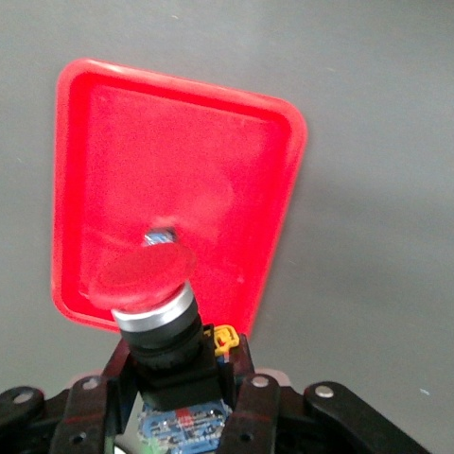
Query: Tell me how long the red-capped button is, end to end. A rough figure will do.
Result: 4 cm
